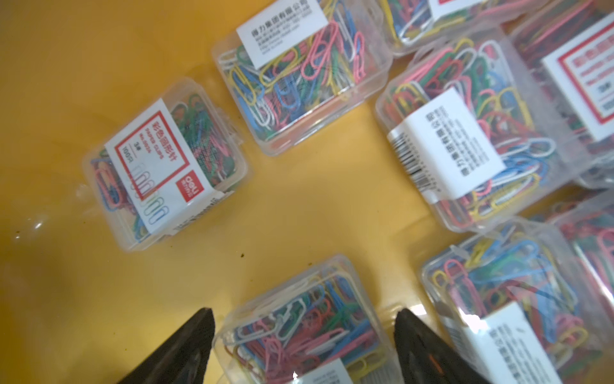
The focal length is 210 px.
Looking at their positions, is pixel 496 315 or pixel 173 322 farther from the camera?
pixel 173 322

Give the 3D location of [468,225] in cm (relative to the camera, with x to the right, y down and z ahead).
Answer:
(6.8, 1.2, 8.9)

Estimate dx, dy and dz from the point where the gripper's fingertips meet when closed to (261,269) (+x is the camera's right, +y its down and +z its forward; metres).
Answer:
(-0.023, -0.013, 0.019)

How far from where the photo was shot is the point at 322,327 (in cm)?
9.3

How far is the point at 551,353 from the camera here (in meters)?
0.08

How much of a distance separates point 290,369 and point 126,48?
0.14 m

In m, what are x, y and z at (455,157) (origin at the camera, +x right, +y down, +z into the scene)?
(0.058, -0.013, 0.083)

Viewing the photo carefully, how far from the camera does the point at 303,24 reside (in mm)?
91

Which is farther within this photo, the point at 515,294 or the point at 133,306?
the point at 133,306

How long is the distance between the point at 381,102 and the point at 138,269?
0.15 metres

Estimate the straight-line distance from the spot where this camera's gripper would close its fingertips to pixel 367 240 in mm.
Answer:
44

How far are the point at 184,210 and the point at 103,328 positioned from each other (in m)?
0.10

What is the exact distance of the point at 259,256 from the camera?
0.11 m

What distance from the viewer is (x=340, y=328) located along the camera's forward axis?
92 millimetres

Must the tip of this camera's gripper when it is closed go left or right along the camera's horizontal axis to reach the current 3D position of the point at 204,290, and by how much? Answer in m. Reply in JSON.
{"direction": "left", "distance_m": 0.056}

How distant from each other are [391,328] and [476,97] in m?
0.10

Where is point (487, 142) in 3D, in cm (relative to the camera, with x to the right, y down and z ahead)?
(7.0, -1.8, 8.2)

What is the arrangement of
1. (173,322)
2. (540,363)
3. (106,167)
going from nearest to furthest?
(540,363) < (106,167) < (173,322)

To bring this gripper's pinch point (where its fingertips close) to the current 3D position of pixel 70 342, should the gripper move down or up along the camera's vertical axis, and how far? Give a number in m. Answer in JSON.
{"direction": "down", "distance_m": 0.030}

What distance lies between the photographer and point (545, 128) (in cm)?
8.2

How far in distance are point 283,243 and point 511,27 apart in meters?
0.13

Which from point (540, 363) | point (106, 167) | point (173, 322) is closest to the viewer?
point (540, 363)

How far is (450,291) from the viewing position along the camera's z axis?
8.8 cm

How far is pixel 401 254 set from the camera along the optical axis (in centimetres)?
10.6

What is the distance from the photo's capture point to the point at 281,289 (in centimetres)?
10.7

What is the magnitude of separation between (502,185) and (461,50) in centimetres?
5.3

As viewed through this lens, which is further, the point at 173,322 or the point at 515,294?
the point at 173,322
